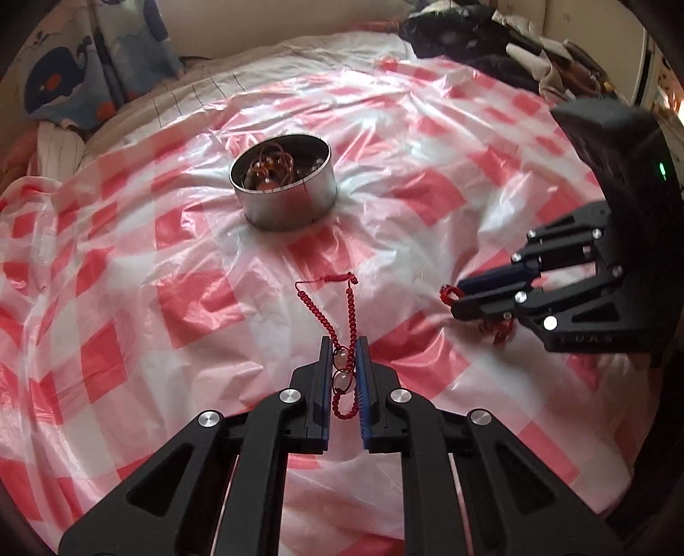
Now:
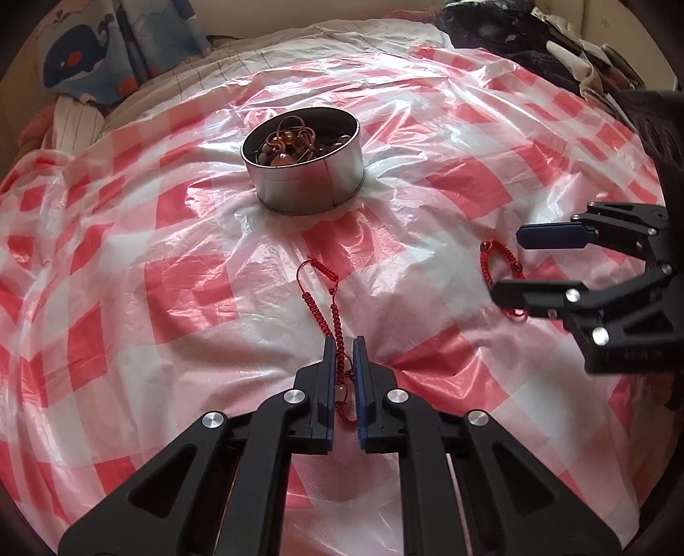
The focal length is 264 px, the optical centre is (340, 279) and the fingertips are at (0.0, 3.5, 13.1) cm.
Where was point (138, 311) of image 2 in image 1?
[155, 321]
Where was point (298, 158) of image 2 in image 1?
[280, 182]
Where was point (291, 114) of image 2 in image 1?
[270, 142]
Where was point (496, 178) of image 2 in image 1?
[453, 185]
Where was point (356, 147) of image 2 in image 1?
[329, 169]
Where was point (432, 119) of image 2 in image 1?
[395, 135]
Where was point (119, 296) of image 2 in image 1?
[135, 311]
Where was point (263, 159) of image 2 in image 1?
[248, 183]
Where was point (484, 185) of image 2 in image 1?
[442, 192]
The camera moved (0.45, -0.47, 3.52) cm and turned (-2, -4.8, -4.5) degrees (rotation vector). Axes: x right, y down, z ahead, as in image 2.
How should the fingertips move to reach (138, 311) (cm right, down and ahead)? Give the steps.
In image 1: (155, 321)
Lens distortion: too large to triangulate
Depth by eye ~ 12.7 cm
Right of the camera ~ -12.4 cm
Down from the camera ~ 2.0 cm
From the fingertips = (right, down, depth) - fingertips = (-12.4, 2.0, 12.7) - (0.0, 3.5, 13.1) = (-12.4, -1.5, -0.4) cm
Would the fingertips close on that exact spot? no
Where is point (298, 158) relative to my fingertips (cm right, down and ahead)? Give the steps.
In image 1: (280, 182)
Lens distortion: small
With the camera's turn undone = (280, 182) rotated by (2, 4.8, 4.5) degrees = (310, 169)
Shift in x = 310 - 298 = 12 px
Pixels from centre = 310 - 340 = -30 px
Depth = (focal length * move right - pixels from centre * move ahead) / shift = (264 * 0.45 - (-30) * 3.52) / 12 = (118.8 - (-105.6)) / 12 = 224.4 / 12 = 18.7 cm
Right of the camera ~ -3.2 cm
Down from the camera ~ -9.3 cm
From the fingertips = (right, down, depth) - fingertips = (-3.2, -9.3, 18.7) - (0.0, 3.5, 13.1) = (-3.2, -12.8, 5.6) cm
Would the fingertips close on that exact spot? no
